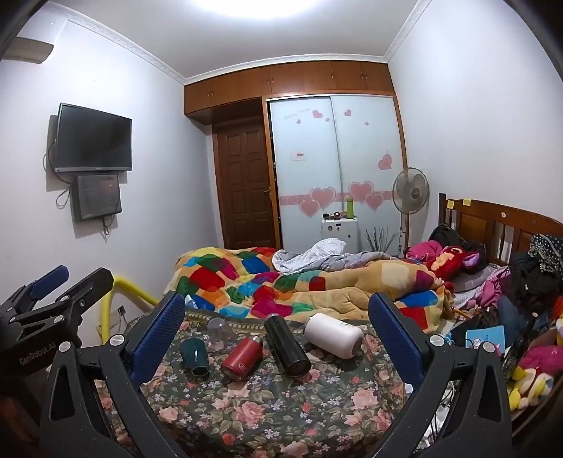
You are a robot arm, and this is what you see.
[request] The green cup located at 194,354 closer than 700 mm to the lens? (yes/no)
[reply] Yes.
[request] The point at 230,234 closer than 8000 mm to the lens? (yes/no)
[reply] Yes.
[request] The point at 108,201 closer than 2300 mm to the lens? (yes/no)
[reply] Yes.
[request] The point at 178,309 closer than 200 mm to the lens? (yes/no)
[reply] Yes.
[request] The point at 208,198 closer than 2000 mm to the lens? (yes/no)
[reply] No.
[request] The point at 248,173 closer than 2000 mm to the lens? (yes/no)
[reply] No.
